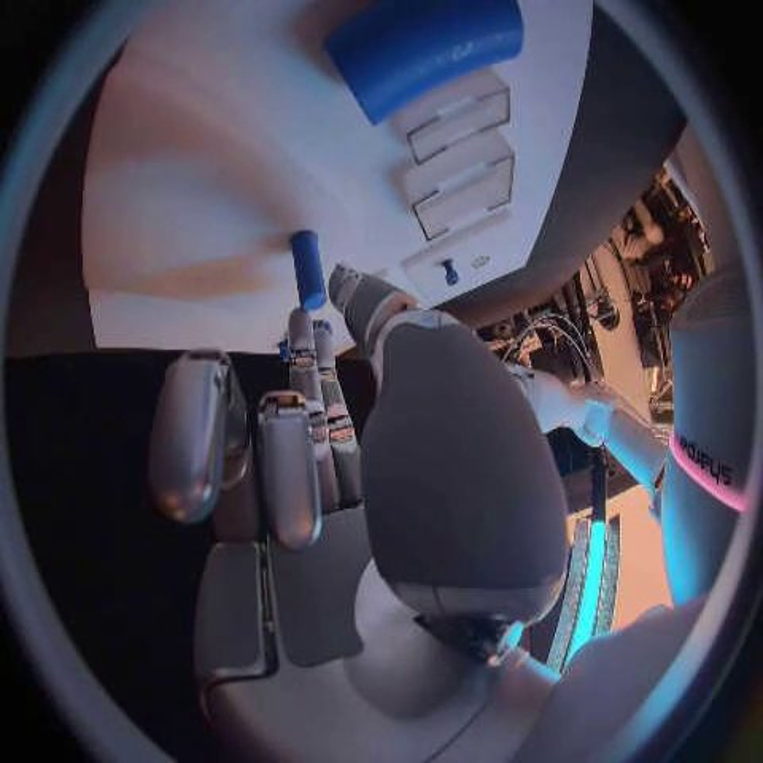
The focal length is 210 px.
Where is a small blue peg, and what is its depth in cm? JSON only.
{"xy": [305, 267], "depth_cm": 11.4}
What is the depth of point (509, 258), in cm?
24.3
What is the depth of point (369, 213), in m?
0.131
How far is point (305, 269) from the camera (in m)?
0.114
